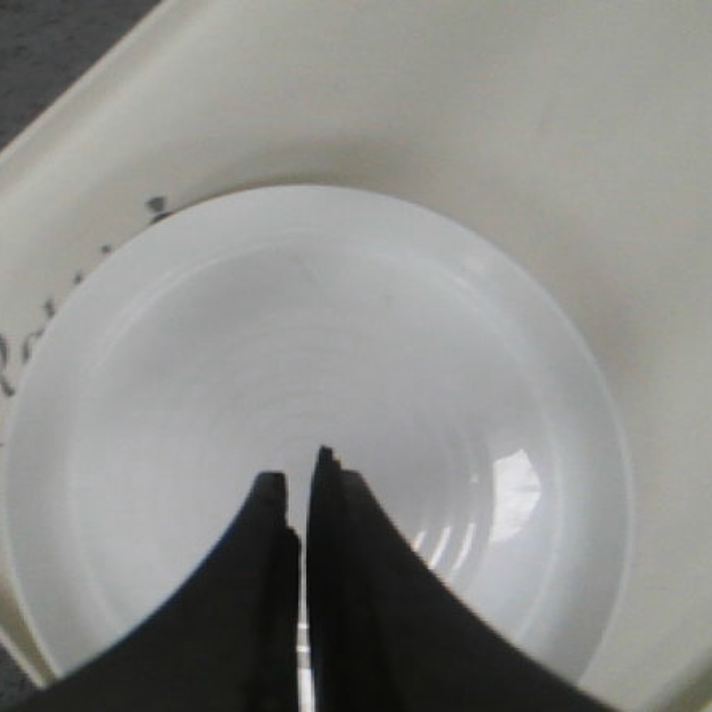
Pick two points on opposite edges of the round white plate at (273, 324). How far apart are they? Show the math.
Real size ≈ 17.8 cm
Edge pixels: (14, 426), (621, 435)
Apparent size = √((621 - 14)² + (435 - 426)²) = 607 px
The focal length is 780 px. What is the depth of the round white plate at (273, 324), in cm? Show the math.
Depth = focal length · real size / apparent size = 780 · 17.8 / 607 = 22.9 cm
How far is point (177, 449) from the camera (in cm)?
24.9
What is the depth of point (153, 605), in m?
0.25
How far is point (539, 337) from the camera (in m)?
0.23
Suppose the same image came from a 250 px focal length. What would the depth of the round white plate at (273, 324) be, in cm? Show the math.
Depth = focal length · real size / apparent size = 250 · 17.8 / 607 = 7.3 cm
